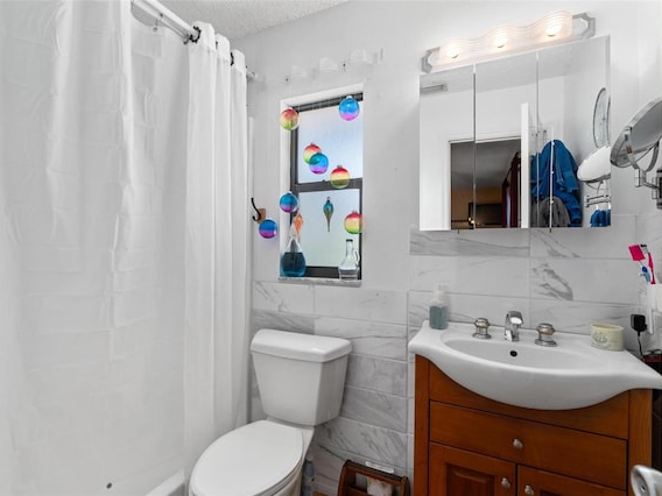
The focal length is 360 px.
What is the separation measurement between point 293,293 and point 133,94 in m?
1.09

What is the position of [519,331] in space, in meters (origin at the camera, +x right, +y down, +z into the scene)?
(0.69, 0.31, 1.33)

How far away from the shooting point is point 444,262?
58.9 inches

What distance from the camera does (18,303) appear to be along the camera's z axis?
0.99 metres

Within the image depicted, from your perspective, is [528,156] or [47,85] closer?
[47,85]

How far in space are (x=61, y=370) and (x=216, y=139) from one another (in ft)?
3.51

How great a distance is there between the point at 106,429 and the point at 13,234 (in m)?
0.72

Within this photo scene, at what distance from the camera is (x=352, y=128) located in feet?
6.04

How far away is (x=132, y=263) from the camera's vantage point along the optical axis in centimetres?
126

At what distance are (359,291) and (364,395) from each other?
47cm

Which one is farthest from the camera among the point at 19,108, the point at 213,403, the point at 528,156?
the point at 213,403

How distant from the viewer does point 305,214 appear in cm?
194

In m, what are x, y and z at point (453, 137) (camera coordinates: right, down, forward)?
(0.49, -0.44, 1.45)

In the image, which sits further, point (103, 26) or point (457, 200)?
point (457, 200)

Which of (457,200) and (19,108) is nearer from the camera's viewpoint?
(19,108)

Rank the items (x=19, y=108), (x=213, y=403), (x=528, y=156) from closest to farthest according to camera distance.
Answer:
(x=19, y=108)
(x=528, y=156)
(x=213, y=403)

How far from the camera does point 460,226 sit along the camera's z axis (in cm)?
143

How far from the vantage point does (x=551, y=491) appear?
104 centimetres

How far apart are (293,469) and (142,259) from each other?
0.93 metres

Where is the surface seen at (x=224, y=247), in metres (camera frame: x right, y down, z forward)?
(-0.50, 0.00, 1.64)

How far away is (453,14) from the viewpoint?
1.50 meters

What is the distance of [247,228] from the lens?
1.84m

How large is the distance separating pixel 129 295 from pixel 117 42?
849 mm
